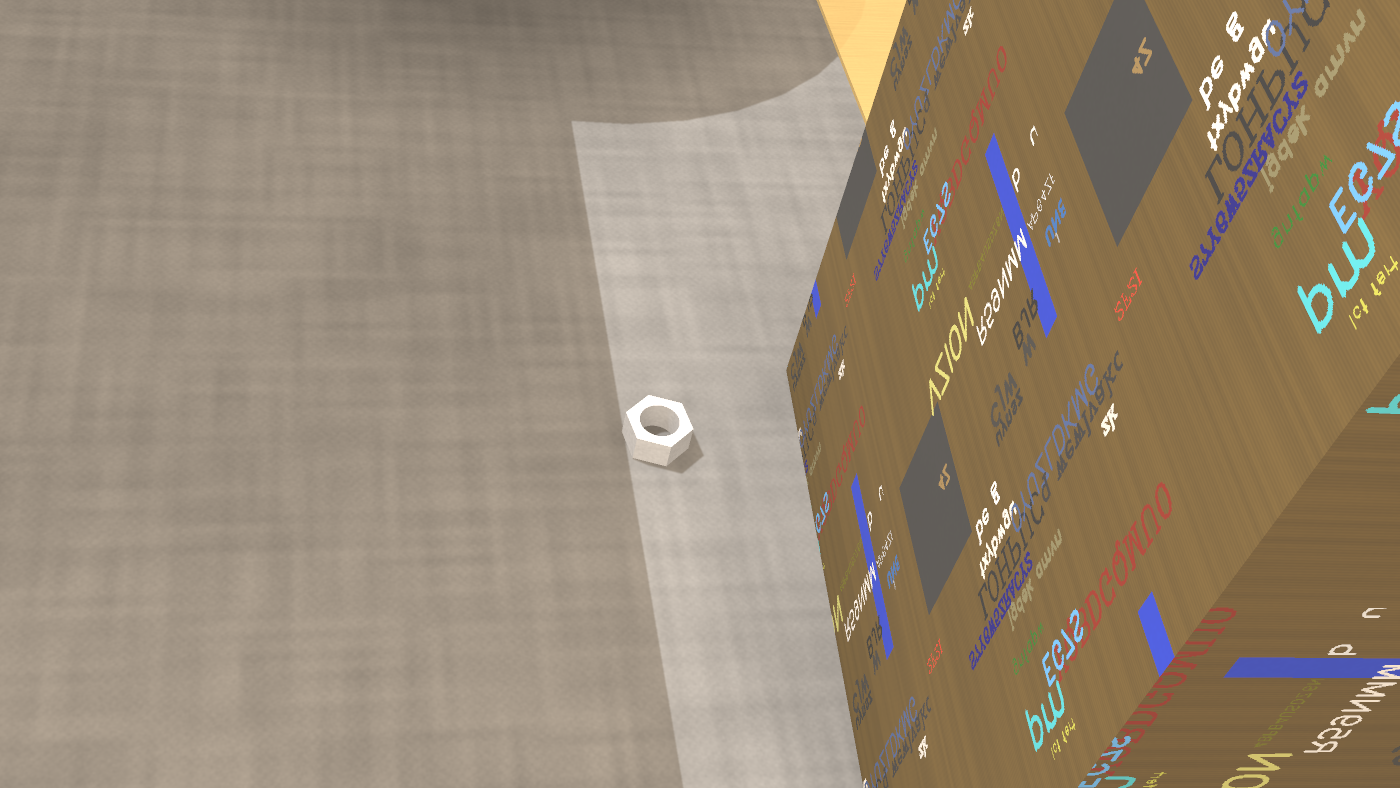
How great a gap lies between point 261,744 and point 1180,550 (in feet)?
0.558

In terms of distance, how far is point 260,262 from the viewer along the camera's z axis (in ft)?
1.168

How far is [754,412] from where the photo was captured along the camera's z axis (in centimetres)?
35.3

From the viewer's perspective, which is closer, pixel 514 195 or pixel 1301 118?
pixel 1301 118

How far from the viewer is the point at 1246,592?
0.571 ft

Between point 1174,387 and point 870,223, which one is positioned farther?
point 870,223

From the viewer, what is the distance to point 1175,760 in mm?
203

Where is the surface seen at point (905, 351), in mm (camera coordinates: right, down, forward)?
(36, -8, 281)

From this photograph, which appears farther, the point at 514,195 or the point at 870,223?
the point at 514,195

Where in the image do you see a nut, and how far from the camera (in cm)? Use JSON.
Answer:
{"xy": [662, 418], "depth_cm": 34.3}

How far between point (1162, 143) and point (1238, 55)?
0.018 metres

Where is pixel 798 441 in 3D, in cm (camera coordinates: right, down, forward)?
(2.2, 1.0, 34.9)

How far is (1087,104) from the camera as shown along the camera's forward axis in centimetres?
21.2

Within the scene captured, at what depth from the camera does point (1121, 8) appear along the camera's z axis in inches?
7.99

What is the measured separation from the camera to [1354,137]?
15.3cm

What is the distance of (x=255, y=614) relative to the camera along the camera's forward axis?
0.972 ft

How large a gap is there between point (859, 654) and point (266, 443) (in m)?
0.127

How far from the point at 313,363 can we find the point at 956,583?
0.511ft
